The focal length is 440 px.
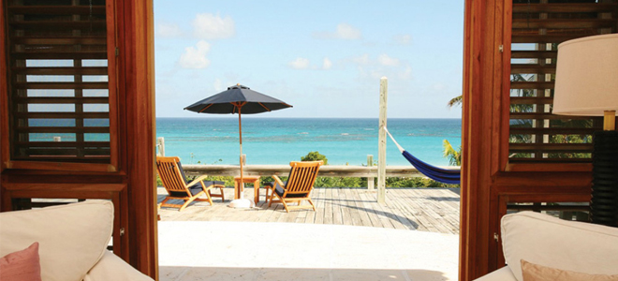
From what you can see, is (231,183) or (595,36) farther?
(231,183)

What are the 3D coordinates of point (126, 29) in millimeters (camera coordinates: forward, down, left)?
(2031, -517, 848)

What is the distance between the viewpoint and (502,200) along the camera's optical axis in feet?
6.76

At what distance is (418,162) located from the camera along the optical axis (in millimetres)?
5672

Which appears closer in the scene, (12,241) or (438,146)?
(12,241)

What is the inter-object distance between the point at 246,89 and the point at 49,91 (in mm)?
3909

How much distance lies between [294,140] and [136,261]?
22.1m

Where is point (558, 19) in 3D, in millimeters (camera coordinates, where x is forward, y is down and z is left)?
(1985, -552, -1135)

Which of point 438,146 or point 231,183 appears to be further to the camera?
point 438,146

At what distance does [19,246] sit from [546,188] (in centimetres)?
214

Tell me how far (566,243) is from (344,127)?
83.3ft

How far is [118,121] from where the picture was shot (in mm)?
2021

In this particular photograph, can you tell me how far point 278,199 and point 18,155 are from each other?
4.20 meters

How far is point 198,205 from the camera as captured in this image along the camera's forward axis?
5836 mm

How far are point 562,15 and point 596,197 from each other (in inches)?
35.6

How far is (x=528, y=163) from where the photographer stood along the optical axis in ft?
6.61

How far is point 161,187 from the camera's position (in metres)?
7.64

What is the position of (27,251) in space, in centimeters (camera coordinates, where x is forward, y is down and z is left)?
(128, 33, 83)

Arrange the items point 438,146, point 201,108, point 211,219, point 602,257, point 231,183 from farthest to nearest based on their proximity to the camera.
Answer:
point 438,146 → point 231,183 → point 201,108 → point 211,219 → point 602,257

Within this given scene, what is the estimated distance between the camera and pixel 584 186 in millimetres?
2061

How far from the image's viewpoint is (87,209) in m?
1.54

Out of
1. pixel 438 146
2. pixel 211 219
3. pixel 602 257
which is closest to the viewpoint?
pixel 602 257

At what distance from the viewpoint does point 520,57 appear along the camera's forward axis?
1989mm
